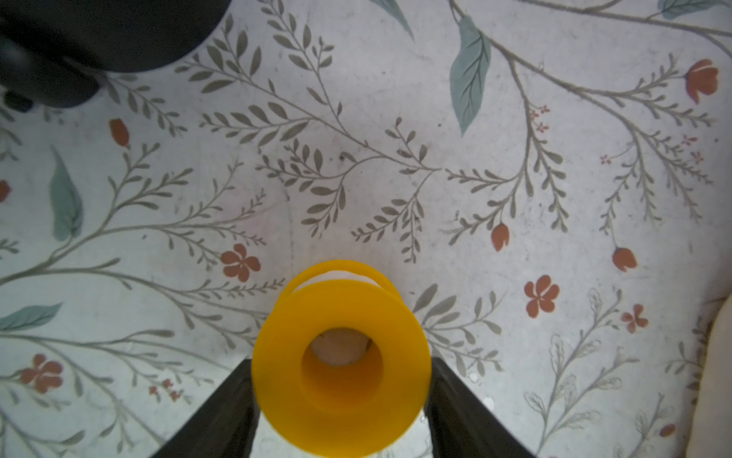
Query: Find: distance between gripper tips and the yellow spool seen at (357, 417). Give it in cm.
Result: 1.7cm.
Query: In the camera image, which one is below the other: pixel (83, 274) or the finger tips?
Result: The finger tips.
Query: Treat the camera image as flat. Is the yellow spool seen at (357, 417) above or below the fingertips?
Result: Below.
